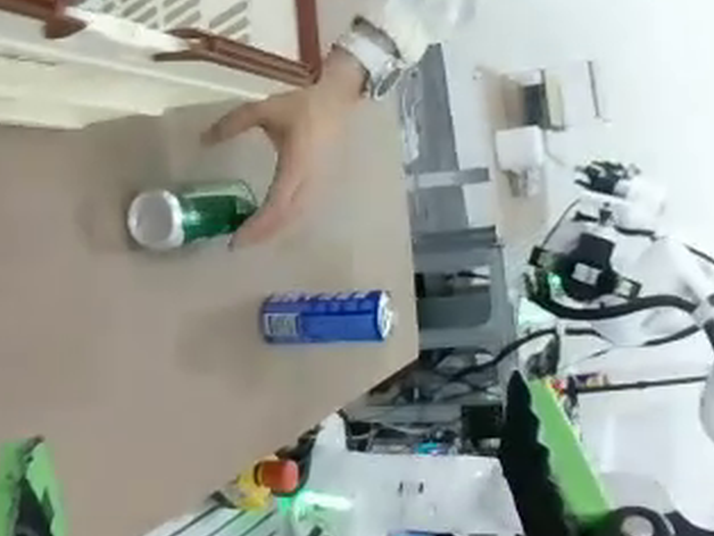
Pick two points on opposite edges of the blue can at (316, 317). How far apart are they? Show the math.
Physical size ≈ 13.5 cm
Endpoints: (260, 319), (392, 316)
Apparent size = √((392 − 260)² + (319 − 316)²) = 132 px
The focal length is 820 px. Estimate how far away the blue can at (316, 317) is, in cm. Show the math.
Distance = focal length × physical size / apparent size = 820 × 13.5 / 132 = 83.9 cm
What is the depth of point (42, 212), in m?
0.573
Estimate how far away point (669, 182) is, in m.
3.870
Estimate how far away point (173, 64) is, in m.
0.412
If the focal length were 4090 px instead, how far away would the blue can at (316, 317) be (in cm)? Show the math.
Distance = focal length × physical size / apparent size = 4090 × 13.5 / 132 = 418.3 cm
